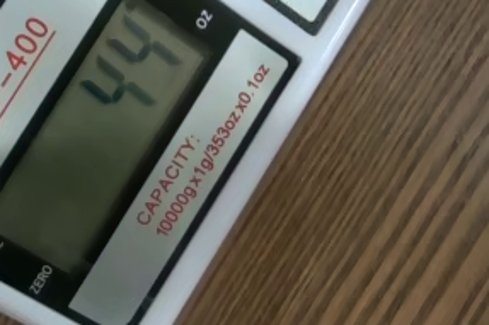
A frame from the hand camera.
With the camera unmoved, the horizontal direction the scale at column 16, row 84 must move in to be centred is right.
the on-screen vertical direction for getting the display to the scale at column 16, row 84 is up
